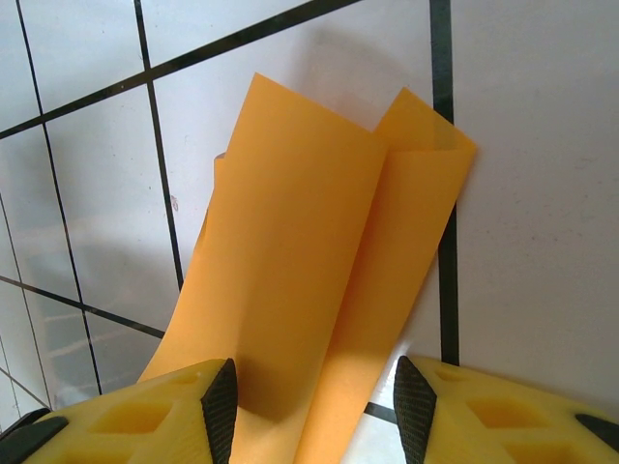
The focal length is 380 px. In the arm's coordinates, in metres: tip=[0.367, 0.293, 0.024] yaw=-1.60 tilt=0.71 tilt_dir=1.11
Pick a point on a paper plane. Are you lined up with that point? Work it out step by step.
Paper plane: pixel (309, 272)
Where the gripper would land, going straight down: (322, 373)
Offset right in the image ≈ -0.002 m
Offset up in the image ≈ 0.027 m
Image right, in the arm's axes = (cos(yaw), sin(yaw)) = (cos(-1.60), sin(-1.60)) = (-0.029, -1.000)
Image up, in the arm's axes = (-sin(yaw), cos(yaw)) = (1.000, -0.029)
Move = offset right * image right + offset up * image up = -0.002 * (-0.029, -1.000) + 0.027 * (1.000, -0.029) = (0.027, 0.001) m
New position = tip + move = (0.367, 0.293) + (0.027, 0.001) = (0.394, 0.294) m
Length of the move = sqrt(0.027^2 + 0.001^2) = 0.027 m
Lined up (within 0.02 m)? 0.027 >= 0.02, so no
